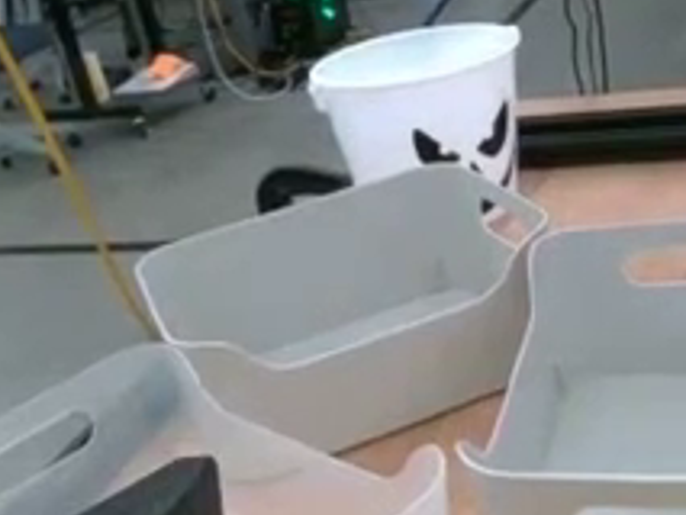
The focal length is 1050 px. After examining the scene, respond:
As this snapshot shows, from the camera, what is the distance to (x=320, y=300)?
60.7cm

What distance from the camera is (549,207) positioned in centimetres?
72.8

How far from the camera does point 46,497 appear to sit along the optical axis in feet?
1.49

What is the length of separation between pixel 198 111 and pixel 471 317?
4.19 m

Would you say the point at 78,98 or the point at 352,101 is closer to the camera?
the point at 352,101

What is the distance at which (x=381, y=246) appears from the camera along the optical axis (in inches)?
23.97

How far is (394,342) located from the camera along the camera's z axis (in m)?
0.48

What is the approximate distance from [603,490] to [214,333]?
308mm

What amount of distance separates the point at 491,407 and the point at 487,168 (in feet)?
0.70

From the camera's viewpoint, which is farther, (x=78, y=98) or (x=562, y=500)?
(x=78, y=98)

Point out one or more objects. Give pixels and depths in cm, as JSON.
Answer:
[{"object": "white cup", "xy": [420, 98], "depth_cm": 62.8}]

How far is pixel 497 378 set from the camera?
1.641 feet

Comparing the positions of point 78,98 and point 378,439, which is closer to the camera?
point 378,439

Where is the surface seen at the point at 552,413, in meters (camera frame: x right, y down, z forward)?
(0.098, 0.073, 0.480)

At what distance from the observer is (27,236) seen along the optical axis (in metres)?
3.53

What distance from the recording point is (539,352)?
1.549 feet

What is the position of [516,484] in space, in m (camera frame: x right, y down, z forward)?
(0.056, 0.072, 0.326)

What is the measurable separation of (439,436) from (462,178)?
6.06 inches
